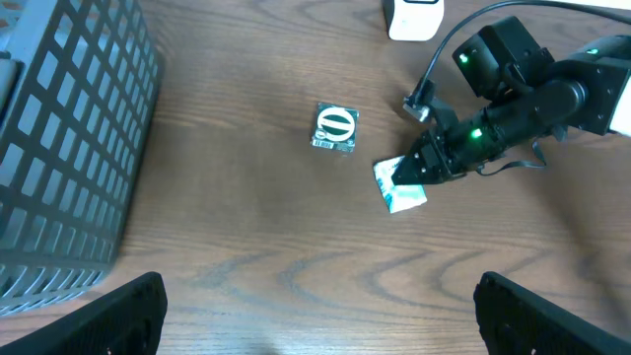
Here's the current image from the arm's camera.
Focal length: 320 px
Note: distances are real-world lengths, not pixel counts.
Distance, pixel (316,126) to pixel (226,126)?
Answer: Close to 13.7 cm.
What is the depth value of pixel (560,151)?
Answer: It's about 55.2 cm away.
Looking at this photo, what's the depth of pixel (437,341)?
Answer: I'd say 42.1 cm.
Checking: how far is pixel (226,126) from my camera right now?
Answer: 48.5 cm.
